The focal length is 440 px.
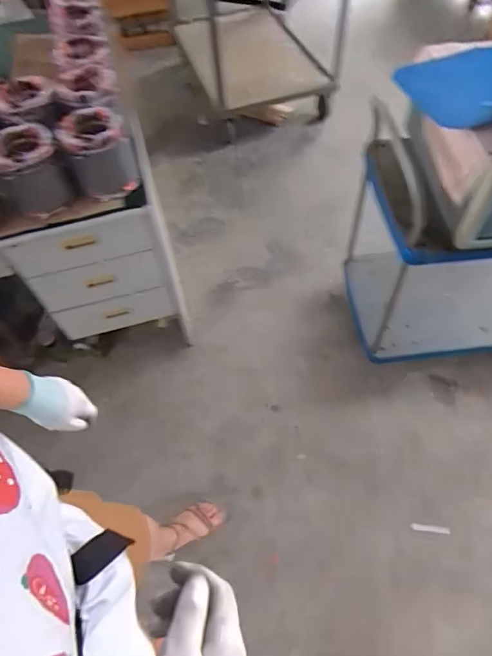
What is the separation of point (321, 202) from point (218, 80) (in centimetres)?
94.4

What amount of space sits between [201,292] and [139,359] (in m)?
0.392

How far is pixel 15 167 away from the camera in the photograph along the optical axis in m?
0.915

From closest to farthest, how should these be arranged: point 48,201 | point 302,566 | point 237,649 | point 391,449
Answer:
point 237,649 → point 48,201 → point 302,566 → point 391,449

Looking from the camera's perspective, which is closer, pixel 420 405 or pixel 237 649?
pixel 237 649

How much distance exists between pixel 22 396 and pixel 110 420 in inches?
38.70

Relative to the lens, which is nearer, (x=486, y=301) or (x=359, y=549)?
(x=359, y=549)

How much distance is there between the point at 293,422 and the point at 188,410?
15.03 inches

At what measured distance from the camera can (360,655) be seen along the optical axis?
1.195 metres

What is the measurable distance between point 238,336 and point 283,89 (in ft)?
4.440

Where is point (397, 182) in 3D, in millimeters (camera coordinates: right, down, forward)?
(446, -429, 1287)

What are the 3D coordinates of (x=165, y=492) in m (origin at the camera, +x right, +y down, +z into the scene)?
(-0.266, 0.539, 1.435)

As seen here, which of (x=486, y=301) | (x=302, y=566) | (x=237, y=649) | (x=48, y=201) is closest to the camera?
(x=237, y=649)

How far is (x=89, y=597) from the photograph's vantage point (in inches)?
16.50

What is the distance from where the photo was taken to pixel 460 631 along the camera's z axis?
1.199 m

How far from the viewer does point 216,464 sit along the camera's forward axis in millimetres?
1494

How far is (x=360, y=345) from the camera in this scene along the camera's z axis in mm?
1597

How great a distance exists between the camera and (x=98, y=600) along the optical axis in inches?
16.68

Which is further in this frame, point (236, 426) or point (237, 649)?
point (236, 426)

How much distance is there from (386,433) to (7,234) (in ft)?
4.121

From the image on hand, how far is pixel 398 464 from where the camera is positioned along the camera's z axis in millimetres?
1404

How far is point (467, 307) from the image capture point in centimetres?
159.7

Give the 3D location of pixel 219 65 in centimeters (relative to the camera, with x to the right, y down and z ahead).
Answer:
(-13.8, -139.0, 230.8)
